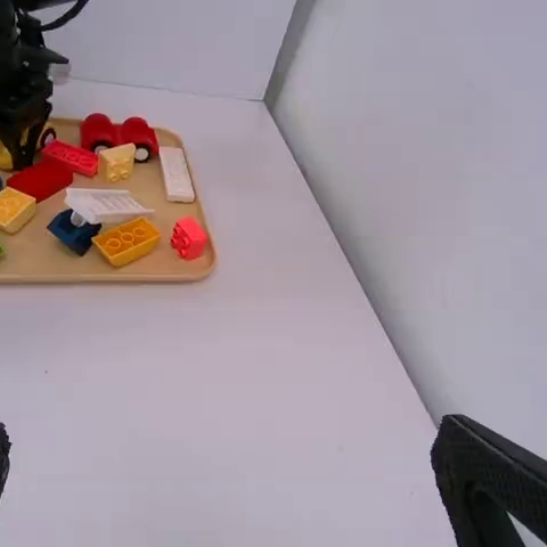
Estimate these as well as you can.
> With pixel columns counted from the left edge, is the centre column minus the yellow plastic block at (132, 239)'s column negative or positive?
Positive.
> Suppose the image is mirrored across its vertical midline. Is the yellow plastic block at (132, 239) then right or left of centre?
Right.
